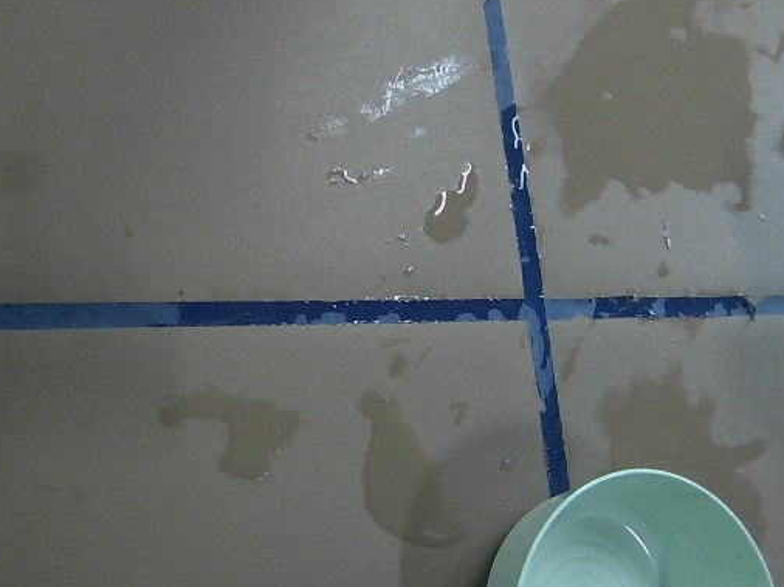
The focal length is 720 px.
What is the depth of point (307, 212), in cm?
30.7
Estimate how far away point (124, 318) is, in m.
0.276
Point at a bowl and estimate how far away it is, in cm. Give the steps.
Location: (651, 561)
Opposite edges: (498, 557), (763, 557)
Size in pixels = 763 - 498 = 265 px
Actual size ≈ 10.7 cm
Depth = focal length * actual size / size in pixels = 720 * 10.7 / 265 = 29.1 cm
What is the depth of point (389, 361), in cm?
30.3
